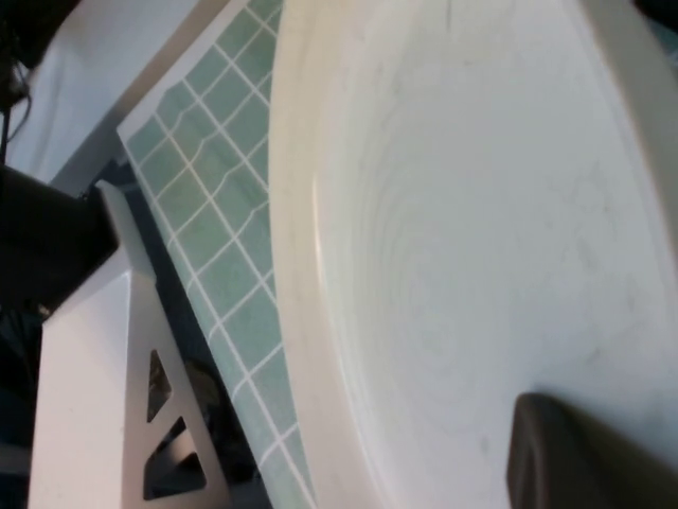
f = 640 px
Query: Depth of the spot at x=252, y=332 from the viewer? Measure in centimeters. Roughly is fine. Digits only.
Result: 42
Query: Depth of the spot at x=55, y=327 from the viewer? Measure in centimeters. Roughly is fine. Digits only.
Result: 55
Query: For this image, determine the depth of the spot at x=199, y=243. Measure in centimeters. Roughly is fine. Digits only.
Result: 48
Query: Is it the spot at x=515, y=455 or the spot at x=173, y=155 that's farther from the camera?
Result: spot at x=173, y=155
